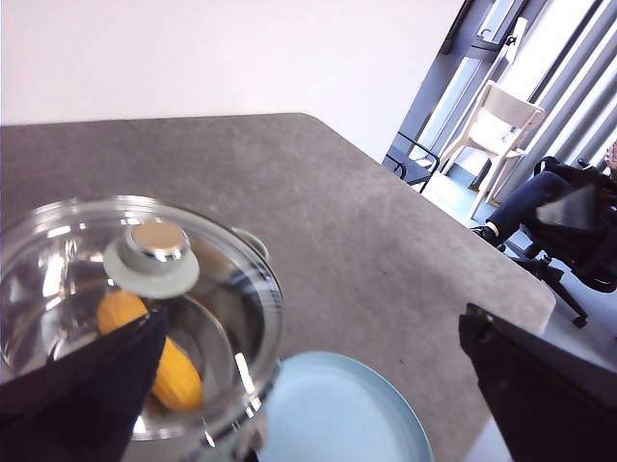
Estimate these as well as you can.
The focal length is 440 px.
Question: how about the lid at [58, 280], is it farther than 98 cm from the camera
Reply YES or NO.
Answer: NO

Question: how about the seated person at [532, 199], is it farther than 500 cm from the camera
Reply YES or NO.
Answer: NO

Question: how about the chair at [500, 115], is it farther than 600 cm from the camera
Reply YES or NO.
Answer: NO

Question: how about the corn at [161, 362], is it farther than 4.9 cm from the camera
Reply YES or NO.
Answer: YES

